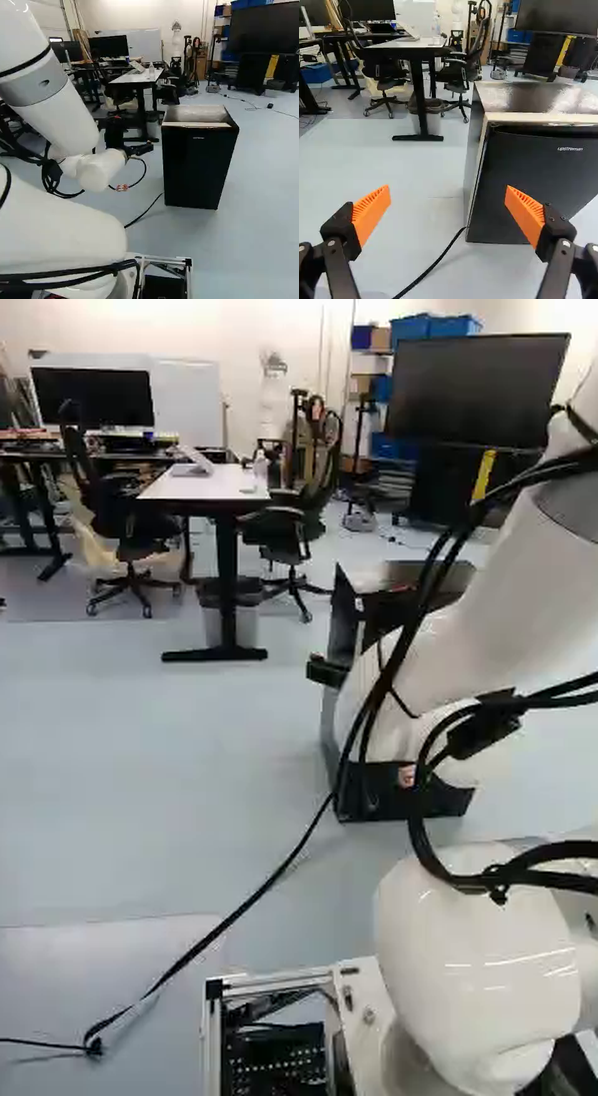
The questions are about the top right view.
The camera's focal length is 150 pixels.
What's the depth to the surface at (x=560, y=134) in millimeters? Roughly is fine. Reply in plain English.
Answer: That's 401 millimeters.
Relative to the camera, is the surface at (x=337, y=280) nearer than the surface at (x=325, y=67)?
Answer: yes
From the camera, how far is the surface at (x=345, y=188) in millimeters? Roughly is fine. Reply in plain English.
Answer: 1171 millimeters.
